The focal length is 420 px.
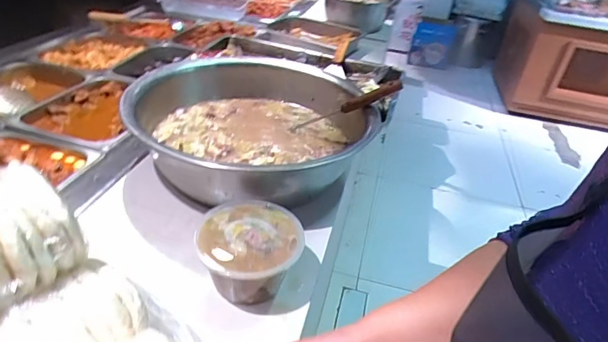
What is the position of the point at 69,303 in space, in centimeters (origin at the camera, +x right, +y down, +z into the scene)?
(-23.3, 13.1, 41.7)

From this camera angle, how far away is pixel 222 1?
64.32 inches

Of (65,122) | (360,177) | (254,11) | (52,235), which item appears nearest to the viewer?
(52,235)

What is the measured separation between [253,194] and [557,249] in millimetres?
498

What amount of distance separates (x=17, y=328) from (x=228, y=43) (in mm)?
1080

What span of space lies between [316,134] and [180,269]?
0.40m

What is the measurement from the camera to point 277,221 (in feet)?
1.96

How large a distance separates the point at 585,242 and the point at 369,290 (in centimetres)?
152.0

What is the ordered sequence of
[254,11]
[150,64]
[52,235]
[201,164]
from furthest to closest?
1. [254,11]
2. [150,64]
3. [201,164]
4. [52,235]

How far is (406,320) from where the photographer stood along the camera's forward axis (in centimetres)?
38.9

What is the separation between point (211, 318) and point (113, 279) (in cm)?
16.7

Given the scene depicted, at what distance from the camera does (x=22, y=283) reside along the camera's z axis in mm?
385

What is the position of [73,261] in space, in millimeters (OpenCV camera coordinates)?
(-236, 93, 429)

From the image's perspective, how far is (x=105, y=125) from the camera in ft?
3.41

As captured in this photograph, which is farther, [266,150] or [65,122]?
[65,122]

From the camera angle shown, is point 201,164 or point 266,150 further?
point 266,150

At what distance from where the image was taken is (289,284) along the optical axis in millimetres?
602

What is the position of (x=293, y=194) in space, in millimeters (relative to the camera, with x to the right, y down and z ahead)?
(-19, 40, 726)

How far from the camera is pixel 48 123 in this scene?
954 mm

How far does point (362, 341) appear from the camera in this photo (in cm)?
37.5

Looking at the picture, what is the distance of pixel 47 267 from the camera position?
407 mm

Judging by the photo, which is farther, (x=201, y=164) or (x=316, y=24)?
(x=316, y=24)

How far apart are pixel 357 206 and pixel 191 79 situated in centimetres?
128.8
